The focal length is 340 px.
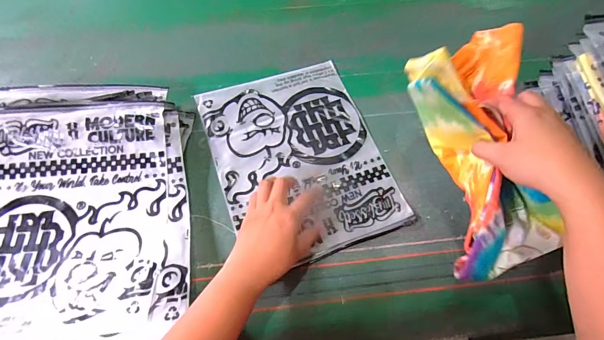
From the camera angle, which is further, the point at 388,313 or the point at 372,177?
the point at 372,177

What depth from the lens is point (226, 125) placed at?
1.825 feet

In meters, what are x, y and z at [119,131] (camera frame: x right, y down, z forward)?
(-0.265, -0.056, 0.498)

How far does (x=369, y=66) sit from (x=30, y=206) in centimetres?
57.5

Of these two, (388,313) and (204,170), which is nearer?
(388,313)

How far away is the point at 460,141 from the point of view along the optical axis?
0.39m

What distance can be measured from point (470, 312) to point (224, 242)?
0.34 m

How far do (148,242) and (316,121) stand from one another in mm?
307

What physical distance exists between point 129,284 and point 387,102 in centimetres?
46.6

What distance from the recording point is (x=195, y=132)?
1.824 ft

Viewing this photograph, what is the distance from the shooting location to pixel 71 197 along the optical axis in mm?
485

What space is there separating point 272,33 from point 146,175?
1.233 feet

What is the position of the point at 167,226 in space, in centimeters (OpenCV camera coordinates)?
(-18.2, 7.7, 46.4)

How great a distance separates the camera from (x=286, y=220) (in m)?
0.41

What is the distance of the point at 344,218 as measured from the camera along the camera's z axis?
0.49 meters

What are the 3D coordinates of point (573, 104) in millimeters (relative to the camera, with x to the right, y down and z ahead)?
(393, -95, 497)

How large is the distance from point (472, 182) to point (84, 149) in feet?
1.72

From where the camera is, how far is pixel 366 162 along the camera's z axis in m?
0.53

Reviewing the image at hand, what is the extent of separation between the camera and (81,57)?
63.1 centimetres

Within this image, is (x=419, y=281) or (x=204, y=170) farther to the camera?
(x=204, y=170)

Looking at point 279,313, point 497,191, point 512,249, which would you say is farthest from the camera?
point 279,313

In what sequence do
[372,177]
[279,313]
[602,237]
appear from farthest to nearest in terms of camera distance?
[372,177] → [279,313] → [602,237]

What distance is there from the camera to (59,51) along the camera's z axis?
63.7 centimetres
